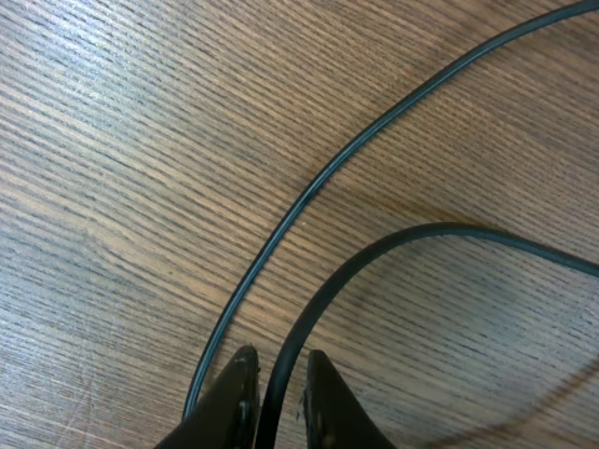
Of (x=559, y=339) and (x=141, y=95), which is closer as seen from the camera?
(x=141, y=95)

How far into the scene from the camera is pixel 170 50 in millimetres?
117

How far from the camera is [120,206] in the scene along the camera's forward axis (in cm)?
12.3

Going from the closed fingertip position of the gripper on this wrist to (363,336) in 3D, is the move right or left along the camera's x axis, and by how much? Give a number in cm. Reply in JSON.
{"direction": "right", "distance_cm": 2.6}

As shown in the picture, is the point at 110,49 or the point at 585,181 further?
the point at 585,181

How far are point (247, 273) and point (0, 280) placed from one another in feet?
0.25

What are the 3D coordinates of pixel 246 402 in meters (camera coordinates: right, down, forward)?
(-0.009, 0.031, 0.071)

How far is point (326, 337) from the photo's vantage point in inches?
5.40

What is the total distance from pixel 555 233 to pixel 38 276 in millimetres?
171

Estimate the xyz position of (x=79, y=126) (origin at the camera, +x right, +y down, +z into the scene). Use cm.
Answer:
(-6.6, -2.9, 11.8)

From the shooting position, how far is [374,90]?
0.413 ft

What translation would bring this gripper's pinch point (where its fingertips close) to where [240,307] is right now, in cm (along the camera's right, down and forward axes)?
(-1.5, -0.7, 3.7)

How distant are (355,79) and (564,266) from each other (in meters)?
0.10

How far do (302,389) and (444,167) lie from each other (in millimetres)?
89

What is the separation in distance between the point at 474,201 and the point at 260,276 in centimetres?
7.5

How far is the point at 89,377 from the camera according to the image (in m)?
0.13

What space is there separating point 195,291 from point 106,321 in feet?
0.10

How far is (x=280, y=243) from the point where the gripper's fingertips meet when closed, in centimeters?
4.5

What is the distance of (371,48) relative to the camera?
0.406 ft

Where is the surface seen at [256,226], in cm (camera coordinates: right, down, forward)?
(-1.4, 0.1, 12.9)

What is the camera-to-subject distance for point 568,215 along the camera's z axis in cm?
14.0

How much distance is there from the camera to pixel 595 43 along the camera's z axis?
0.13 m

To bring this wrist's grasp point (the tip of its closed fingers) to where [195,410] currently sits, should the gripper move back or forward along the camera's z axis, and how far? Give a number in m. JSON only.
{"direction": "back", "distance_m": 0.031}

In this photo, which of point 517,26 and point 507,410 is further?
point 507,410

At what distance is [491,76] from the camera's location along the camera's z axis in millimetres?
129
